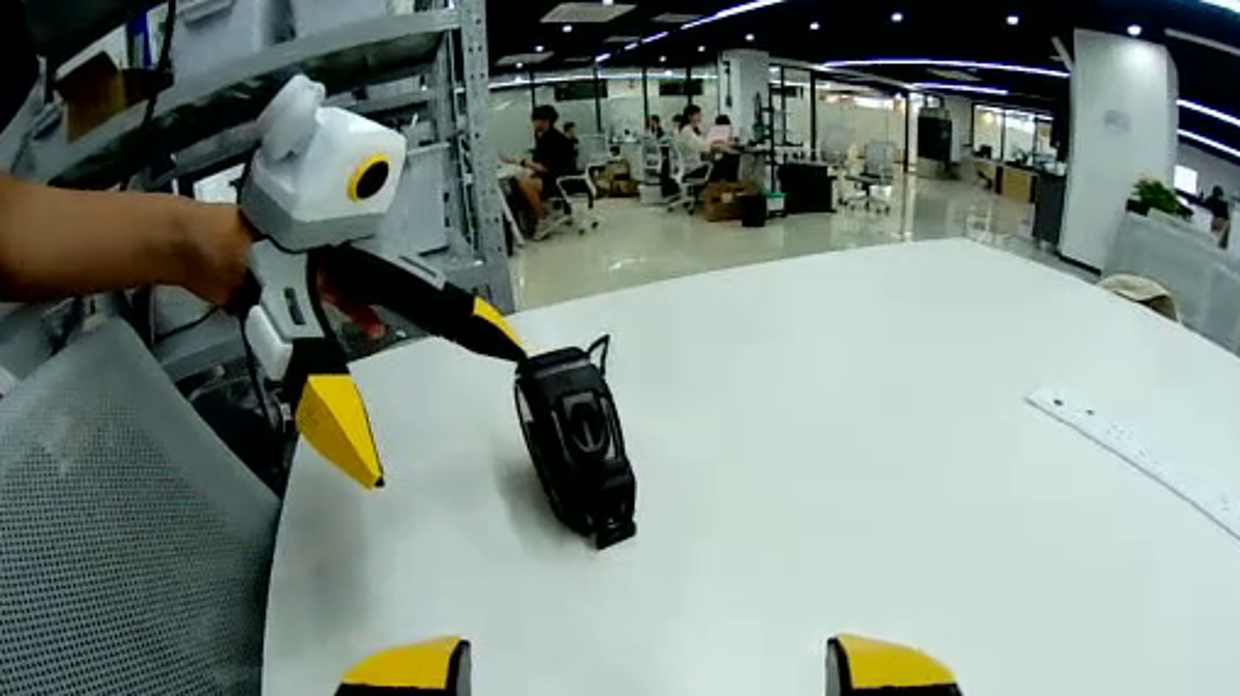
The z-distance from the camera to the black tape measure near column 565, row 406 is 0.259 m.
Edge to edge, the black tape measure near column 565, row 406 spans 0.050 m.
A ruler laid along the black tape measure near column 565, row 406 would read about 0.101 m.
